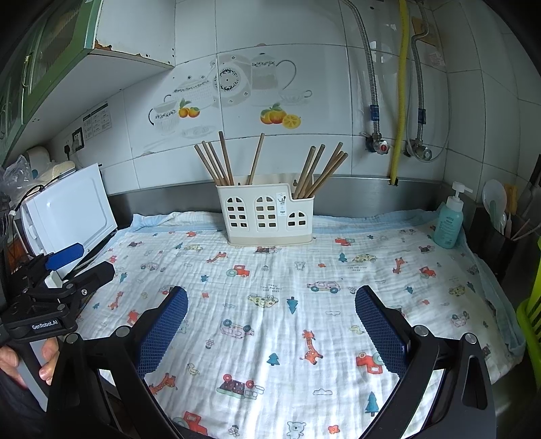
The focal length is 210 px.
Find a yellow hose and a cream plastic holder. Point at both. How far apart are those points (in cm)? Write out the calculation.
Yellow hose: pixel (395, 163), depth ≈ 46.7 cm
Cream plastic holder: pixel (262, 214), depth ≈ 42.3 cm
Gap in the image plane ≈ 38.2 cm
Depth gap = 46.7 - 42.3 = 4.4 cm
Total distance = √(gap in the image plane² + depth gap²) = √(38.2² + 4.4²) = 38.5 cm
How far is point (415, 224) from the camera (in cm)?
48.1
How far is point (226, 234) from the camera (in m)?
0.515
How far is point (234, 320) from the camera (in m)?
0.293
